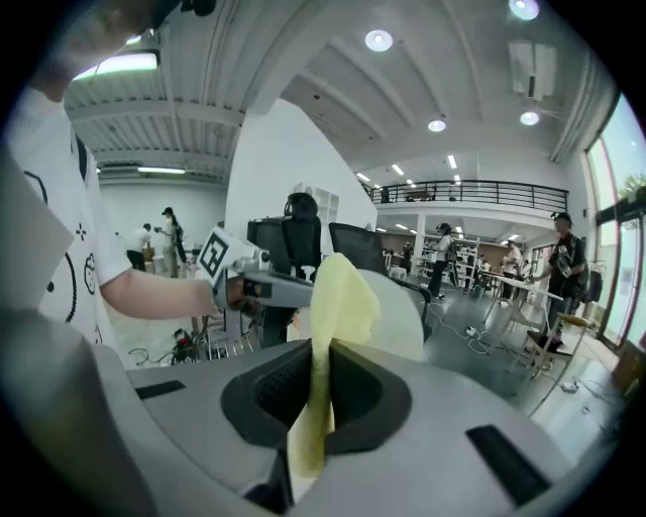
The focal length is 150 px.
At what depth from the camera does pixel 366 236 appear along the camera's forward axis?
41.59 inches

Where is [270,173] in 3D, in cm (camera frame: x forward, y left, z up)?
(202.9, 79.7, 136.7)

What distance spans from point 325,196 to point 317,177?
1.376 ft

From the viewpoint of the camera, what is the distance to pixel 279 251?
4.493 feet

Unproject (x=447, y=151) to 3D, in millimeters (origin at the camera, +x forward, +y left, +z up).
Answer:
(3764, -4437, 3986)

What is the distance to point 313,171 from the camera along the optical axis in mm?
2690

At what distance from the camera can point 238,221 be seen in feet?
5.741

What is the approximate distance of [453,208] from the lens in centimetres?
397.0

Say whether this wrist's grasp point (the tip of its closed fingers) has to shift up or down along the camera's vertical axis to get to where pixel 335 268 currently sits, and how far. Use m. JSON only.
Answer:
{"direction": "up", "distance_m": 0.050}

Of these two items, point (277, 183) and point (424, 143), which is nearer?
point (277, 183)

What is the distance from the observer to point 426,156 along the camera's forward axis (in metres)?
4.261

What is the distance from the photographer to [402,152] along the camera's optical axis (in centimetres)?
462.8

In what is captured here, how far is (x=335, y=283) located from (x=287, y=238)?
1.171 m

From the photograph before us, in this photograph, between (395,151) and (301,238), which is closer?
(301,238)

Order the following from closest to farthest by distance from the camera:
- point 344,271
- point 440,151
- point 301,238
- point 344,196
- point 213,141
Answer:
point 344,271, point 301,238, point 213,141, point 344,196, point 440,151

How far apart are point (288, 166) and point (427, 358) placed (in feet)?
10.411

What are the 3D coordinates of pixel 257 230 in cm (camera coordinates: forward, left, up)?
(162.5, 73.5, 37.5)

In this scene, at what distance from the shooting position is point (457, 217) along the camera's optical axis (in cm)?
404.1

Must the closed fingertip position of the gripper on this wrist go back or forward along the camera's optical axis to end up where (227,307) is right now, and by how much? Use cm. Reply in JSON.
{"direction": "forward", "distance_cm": 8.1}

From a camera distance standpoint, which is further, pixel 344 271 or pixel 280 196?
pixel 280 196

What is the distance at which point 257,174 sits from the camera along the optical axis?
1862mm

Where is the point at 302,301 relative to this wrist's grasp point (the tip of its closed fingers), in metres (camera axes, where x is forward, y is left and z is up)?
(0.077, 0.018, 0.007)

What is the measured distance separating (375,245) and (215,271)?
41.76 inches

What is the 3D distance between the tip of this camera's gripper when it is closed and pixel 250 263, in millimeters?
149

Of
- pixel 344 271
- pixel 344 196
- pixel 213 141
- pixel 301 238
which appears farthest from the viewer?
pixel 344 196

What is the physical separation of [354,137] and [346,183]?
11.805 ft

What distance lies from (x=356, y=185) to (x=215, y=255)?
4180 millimetres
